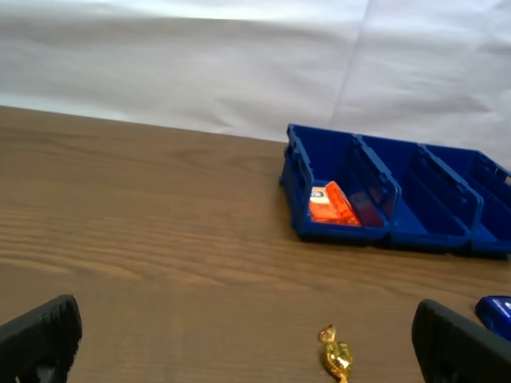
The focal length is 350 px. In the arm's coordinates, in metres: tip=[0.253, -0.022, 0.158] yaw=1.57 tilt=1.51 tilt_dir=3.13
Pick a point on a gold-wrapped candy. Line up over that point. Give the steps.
Gold-wrapped candy: pixel (338, 360)
Going straight down, the gripper lands: below the picture
Gap right in the picture ≈ 0.098 m
Gap up in the picture ≈ 0.102 m
Picture right, in the arm's axes = (cos(yaw), sin(yaw)) = (cos(1.57), sin(1.57)) = (0.001, 1.000)
Picture up, in the arm's axes = (-sin(yaw), cos(yaw)) = (-1.000, 0.001)
Move = gap right × picture right + gap up × picture up = 0.098 × (0.001, 1.000) + 0.102 × (-1.000, 0.001) = (-0.102, 0.098) m
Target = tip + move = (0.253, -0.022) + (-0.102, 0.098) = (0.151, 0.076) m
Distance to move = √((-0.102)² + 0.098²) = 0.141 m
Lined up already (within 0.02 m)? 0.141 ≥ 0.02, so no
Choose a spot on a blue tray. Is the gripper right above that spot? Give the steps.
Blue tray: pixel (437, 200)
Going straight down, the gripper lands: below the picture
Gap right in the picture ≈ 0.254 m
Gap up in the picture ≈ 0.319 m
Picture right, in the arm's axes = (cos(yaw), sin(yaw)) = (cos(1.57), sin(1.57)) = (0.001, 1.000)
Picture up, in the arm's axes = (-sin(yaw), cos(yaw)) = (-1.000, 0.001)
Move = gap right × picture right + gap up × picture up = 0.254 × (0.001, 1.000) + 0.319 × (-1.000, 0.001) = (-0.319, 0.254) m
Target = tip + move = (0.253, -0.022) + (-0.319, 0.254) = (-0.066, 0.232) m
Distance to move = √((-0.319)² + 0.254²) = 0.408 m
Lined up (within 0.02 m)? 0.408 ≥ 0.02, so no
